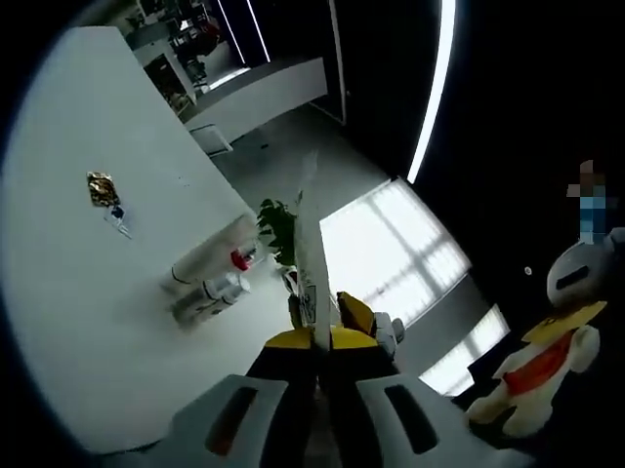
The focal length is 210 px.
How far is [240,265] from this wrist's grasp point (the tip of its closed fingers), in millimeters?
229

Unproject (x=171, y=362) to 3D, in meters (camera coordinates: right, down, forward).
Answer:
(-0.190, 0.168, 0.178)

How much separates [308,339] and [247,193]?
3216 millimetres

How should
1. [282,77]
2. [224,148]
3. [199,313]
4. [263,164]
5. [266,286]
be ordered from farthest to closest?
[263,164], [282,77], [224,148], [266,286], [199,313]

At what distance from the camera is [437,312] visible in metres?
2.152

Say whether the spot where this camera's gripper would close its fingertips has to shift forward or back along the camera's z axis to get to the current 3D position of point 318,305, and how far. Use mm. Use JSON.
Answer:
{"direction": "back", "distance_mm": 34}

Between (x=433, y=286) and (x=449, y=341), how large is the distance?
2.645 feet

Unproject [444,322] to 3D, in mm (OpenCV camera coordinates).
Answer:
(1618, 1129, 2084)

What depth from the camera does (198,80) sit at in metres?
2.413

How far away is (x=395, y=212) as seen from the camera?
2.791 m

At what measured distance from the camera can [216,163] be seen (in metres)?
3.336

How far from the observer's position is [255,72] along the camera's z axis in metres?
2.251

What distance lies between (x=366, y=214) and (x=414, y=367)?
2163mm

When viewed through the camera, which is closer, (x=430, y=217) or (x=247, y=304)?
(x=247, y=304)

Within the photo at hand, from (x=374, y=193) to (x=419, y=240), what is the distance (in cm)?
94.5

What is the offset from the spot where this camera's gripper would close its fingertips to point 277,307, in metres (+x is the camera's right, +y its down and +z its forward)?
(-0.160, 0.254, 0.676)

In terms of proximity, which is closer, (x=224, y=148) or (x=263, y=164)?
(x=224, y=148)

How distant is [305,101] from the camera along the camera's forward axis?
2.844 metres

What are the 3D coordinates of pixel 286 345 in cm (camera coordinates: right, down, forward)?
(-1.4, 5.2, 8.5)

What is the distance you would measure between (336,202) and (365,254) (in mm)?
847

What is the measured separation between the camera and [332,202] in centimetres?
289.2

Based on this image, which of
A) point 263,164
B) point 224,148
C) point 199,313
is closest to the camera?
point 199,313

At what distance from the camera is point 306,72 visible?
237.3cm

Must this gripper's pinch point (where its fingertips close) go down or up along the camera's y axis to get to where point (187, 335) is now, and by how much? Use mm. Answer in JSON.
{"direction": "down", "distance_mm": 109}

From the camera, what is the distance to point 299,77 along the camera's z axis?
2.390 meters

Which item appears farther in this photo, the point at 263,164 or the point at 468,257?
the point at 263,164

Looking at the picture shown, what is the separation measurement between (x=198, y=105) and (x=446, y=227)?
3.949 meters
